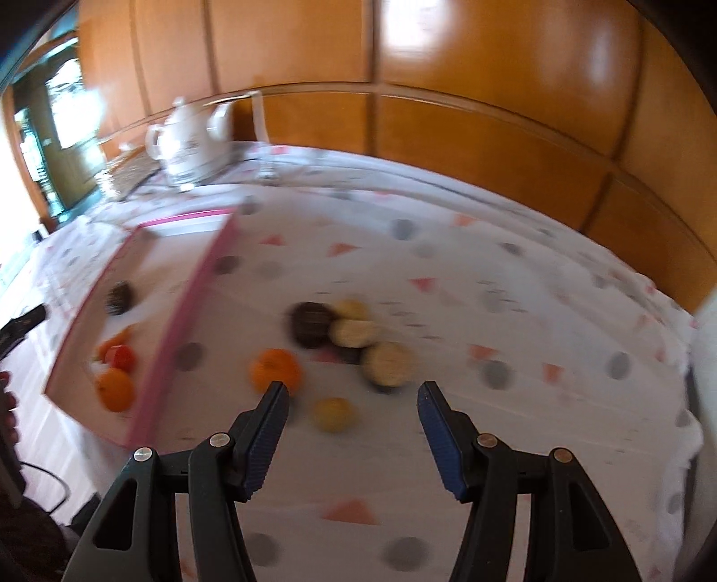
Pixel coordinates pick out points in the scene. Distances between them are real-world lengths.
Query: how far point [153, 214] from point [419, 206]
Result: They're about 449 mm apart.
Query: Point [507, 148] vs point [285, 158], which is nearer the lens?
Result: Point [507, 148], it seems.
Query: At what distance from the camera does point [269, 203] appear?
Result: About 351 mm.
